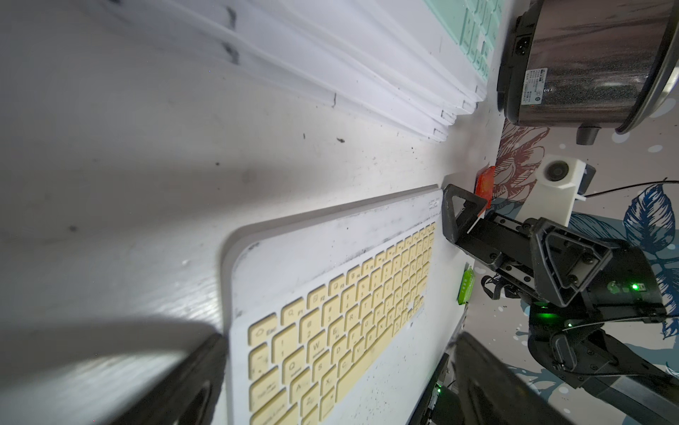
Input: How far is the yellow-keyed keypad @ (314,347) from the end effector fingertips?
a. 0.037 m
b. 0.016 m
c. 0.056 m
d. 0.025 m
Output: c.
